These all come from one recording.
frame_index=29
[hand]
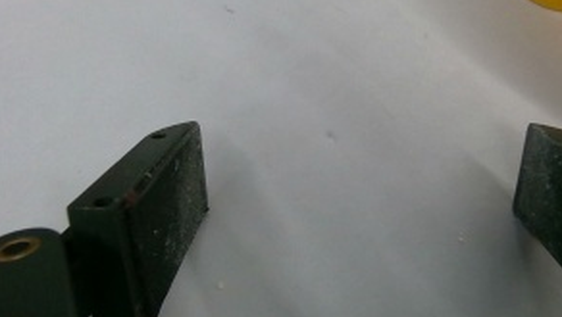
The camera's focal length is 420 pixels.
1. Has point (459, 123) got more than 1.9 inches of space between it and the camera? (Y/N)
Y
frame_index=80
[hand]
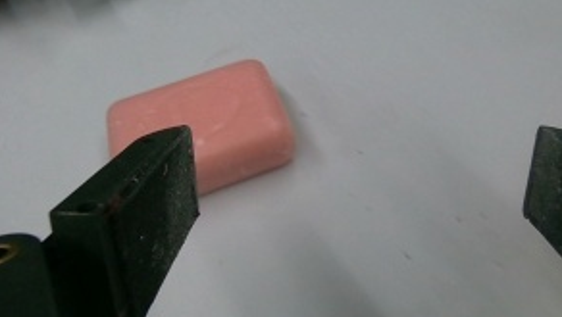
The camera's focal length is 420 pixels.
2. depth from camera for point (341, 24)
About 9.7 inches
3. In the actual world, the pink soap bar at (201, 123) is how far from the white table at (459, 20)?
About 6.4 inches
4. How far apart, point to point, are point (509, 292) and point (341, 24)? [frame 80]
About 6.7 inches
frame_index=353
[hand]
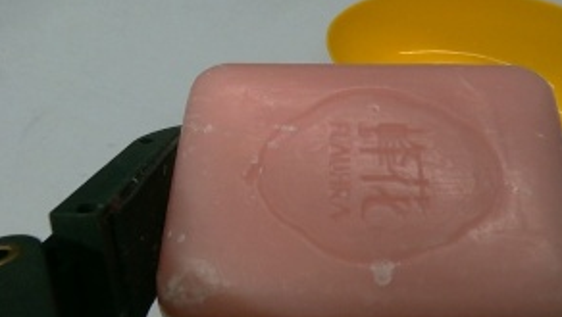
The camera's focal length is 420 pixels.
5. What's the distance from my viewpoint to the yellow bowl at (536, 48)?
About 6.7 inches
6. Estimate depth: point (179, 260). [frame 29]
About 3.2 inches
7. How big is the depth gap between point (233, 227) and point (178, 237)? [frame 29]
About 0.9 inches
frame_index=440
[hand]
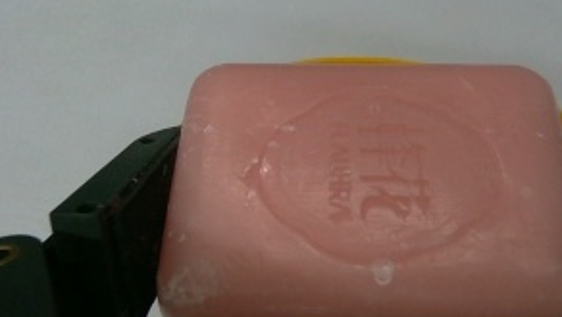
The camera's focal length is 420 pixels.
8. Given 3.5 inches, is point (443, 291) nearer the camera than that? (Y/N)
Y
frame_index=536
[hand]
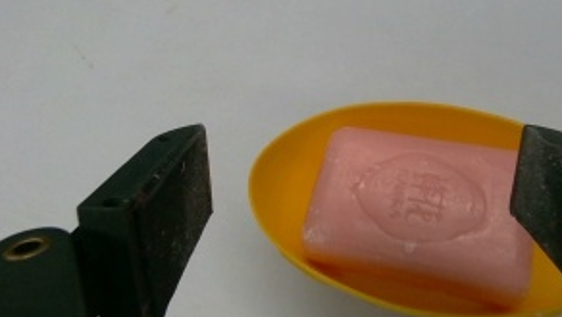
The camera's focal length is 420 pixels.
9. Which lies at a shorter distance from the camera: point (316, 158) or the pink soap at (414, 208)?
The pink soap at (414, 208)
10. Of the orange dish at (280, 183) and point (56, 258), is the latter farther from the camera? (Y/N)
N
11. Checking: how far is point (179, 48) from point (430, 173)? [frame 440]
About 6.4 inches
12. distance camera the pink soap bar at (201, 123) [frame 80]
About 7.3 inches
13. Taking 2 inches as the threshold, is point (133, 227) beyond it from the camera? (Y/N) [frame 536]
Y
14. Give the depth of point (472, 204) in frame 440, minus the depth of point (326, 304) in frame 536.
-4.6 inches
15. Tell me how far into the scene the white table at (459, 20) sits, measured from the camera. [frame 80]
About 9.2 inches
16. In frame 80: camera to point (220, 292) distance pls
About 6.7 inches
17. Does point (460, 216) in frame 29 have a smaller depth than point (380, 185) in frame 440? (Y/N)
N
